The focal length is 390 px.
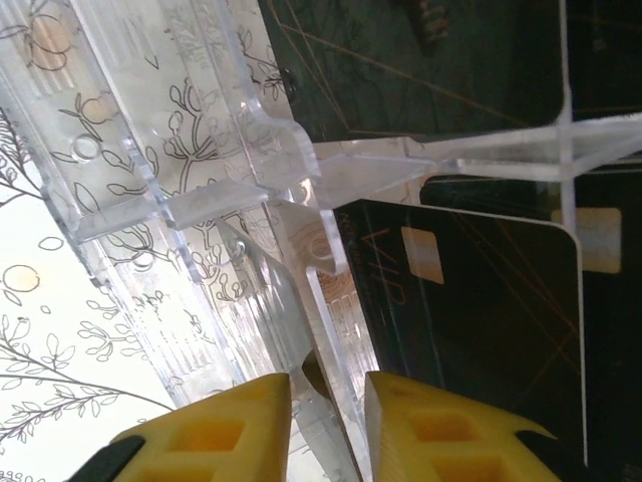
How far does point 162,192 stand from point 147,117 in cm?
2.2

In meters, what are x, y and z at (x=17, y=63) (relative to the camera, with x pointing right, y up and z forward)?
(-0.080, 0.046, 0.102)

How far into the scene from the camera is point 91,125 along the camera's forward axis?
111mm

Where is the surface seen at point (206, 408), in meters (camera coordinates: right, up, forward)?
(-0.022, -0.031, 0.073)

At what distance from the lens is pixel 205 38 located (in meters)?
0.11

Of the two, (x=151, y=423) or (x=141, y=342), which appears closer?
(x=151, y=423)

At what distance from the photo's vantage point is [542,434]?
62mm

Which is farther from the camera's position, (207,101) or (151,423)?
(207,101)

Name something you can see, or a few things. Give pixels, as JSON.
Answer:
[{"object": "clear plastic tray", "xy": [191, 151]}]

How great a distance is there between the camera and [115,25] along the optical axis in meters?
0.11

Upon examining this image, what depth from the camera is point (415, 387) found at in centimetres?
8.0

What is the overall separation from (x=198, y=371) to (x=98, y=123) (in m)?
0.09

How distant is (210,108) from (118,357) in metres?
0.09

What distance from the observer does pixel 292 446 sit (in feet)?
0.55

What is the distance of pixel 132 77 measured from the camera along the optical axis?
0.11m

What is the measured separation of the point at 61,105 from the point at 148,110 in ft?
0.07

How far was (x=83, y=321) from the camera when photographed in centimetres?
12.5

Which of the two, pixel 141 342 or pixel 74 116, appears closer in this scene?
pixel 74 116
